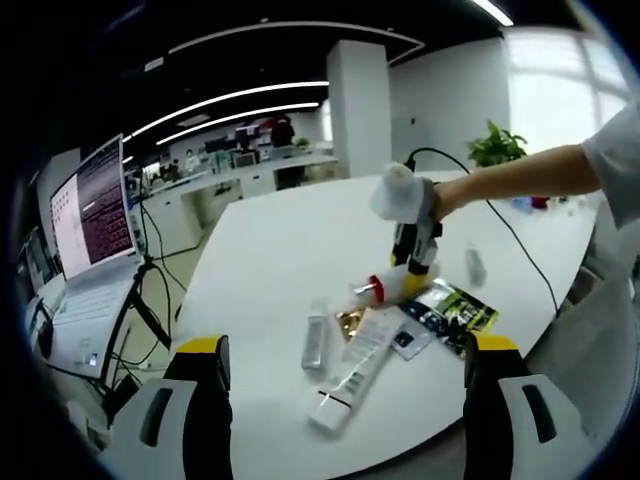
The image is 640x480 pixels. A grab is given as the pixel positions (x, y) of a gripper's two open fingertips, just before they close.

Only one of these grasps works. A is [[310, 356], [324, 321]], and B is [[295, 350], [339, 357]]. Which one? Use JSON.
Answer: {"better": "B", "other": "too_narrow"}

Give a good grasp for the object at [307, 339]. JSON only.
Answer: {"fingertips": [[302, 336], [335, 336]]}

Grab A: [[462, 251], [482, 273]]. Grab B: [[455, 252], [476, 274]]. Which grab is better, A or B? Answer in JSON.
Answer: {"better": "A", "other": "slips"}

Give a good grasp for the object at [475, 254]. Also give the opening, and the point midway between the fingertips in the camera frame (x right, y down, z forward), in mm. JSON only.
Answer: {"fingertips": [[463, 251], [480, 274]], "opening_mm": 89, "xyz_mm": [283, 33, 396]}

